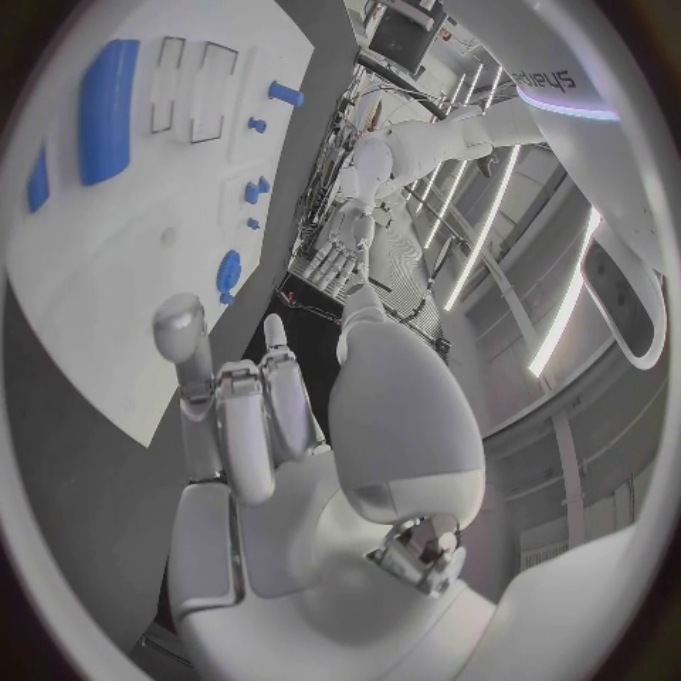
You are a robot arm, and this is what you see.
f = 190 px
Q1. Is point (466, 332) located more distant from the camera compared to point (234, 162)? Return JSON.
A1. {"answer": true}

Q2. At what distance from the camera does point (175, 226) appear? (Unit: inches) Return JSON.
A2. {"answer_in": 5.3}

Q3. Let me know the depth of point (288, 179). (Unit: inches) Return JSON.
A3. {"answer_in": 16.2}

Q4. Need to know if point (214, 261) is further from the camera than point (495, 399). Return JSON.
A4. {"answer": false}

